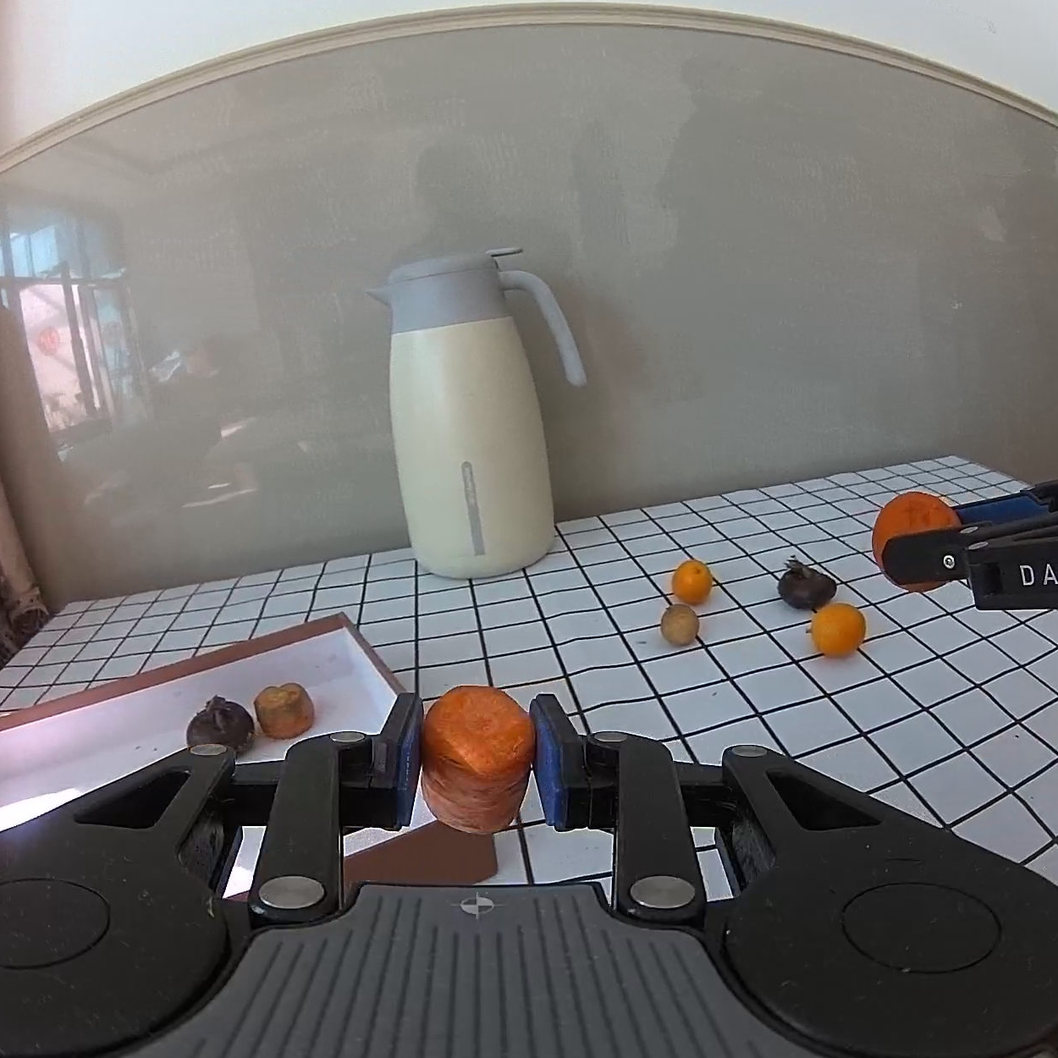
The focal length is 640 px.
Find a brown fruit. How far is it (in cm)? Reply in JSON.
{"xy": [680, 623], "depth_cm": 39.8}
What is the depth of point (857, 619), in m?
0.344
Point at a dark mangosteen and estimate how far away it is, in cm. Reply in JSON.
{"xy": [221, 724], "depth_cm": 34.0}
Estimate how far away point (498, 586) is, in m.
0.535
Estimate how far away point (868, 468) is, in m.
0.695
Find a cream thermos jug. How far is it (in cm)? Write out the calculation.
Position in the image: (471, 448)
Endpoints: (464, 254), (515, 572)
Size in the image = √((515 − 464)² + (572 − 254)²) = 322 px
Real size ≈ 27.3 cm
Depth = focal length × real size / size in the image = 640 × 27.3 / 322 = 54.3 cm
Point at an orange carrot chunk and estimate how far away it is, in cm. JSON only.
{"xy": [476, 731], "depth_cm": 13.6}
